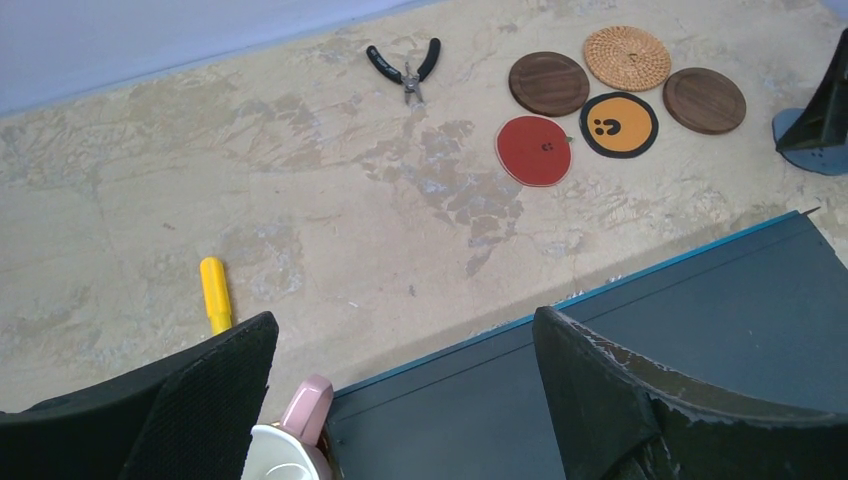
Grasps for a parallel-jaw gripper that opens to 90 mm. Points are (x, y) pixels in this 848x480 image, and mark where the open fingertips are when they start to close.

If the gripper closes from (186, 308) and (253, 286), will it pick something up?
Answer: Yes

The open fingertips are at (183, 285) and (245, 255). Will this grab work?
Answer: Yes

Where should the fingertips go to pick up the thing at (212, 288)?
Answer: [[197, 298], [241, 285]]

